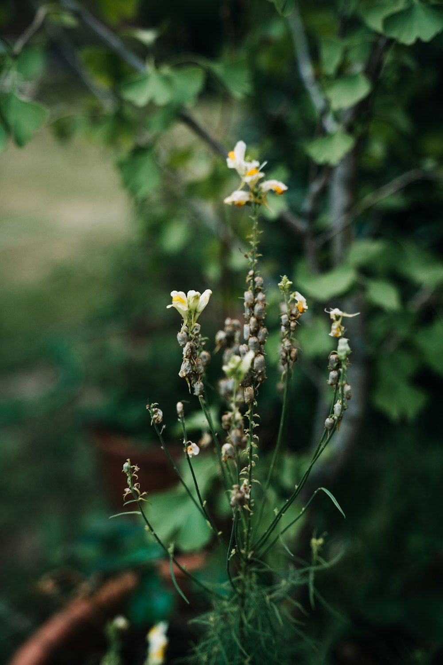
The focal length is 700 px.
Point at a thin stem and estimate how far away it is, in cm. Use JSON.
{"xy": [196, 485], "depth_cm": 58.3}
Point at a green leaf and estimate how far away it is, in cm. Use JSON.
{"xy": [327, 283], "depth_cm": 83.4}
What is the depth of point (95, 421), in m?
1.432
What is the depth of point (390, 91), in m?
0.908
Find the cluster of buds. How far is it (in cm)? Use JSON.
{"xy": [254, 334], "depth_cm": 56.6}
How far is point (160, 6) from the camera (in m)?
1.726
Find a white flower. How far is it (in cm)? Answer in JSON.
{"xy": [190, 303], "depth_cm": 55.1}
